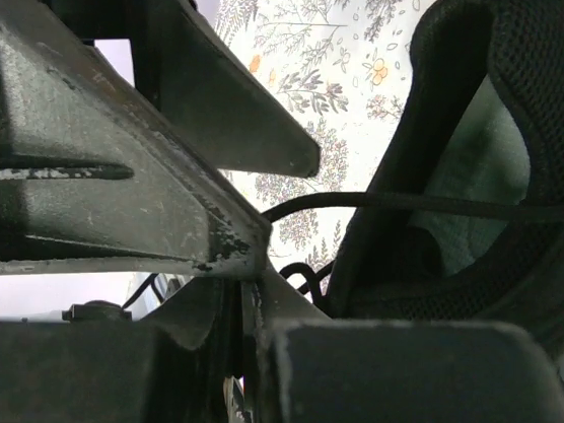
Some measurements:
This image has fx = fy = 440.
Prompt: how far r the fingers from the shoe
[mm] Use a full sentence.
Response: The gap between the jaw tips and the shoe is about 90 mm.

